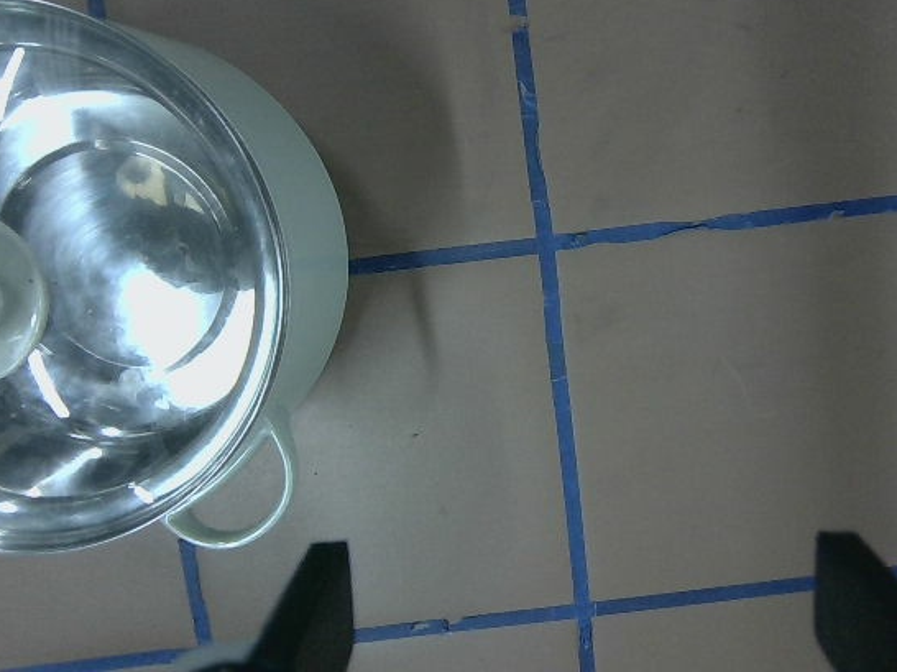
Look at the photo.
Compared with the jaws, the lid at <140, 268> is off to the left.
The approach depth from the fingertips to the lid at <140, 268> is about 25.9 cm.
The gripper, to aim squarely at the lid at <140, 268>, must move in the image up.
